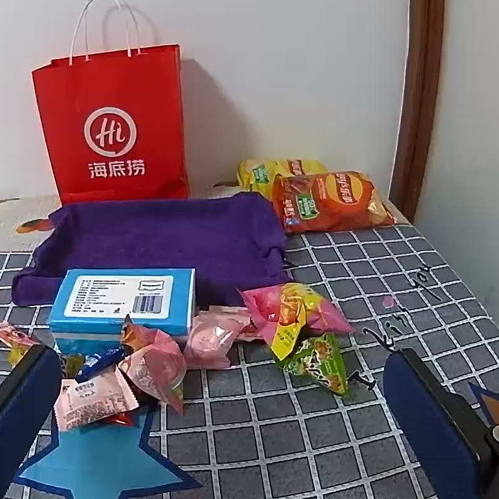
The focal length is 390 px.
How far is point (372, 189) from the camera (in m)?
0.603
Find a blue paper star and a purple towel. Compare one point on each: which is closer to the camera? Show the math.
Blue paper star: at (101, 465), depth: about 29.1 cm
Purple towel: at (231, 241), depth: about 58.2 cm
Depths: 29.1 < 58.2
Answer: blue paper star
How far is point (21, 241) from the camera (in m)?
0.600
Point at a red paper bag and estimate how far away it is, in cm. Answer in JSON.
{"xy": [112, 116], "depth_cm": 55.8}
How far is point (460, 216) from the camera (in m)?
0.644
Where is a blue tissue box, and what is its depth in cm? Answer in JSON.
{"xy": [94, 301], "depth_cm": 39.9}
